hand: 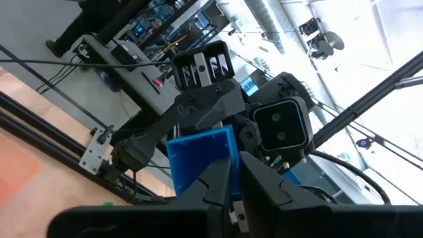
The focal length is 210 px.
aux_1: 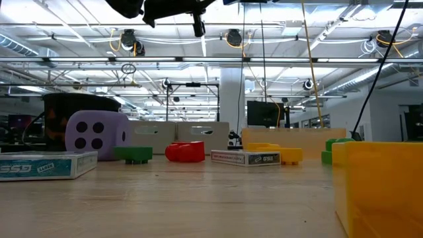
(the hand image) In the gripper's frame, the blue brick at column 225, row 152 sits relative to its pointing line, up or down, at 7mm up.
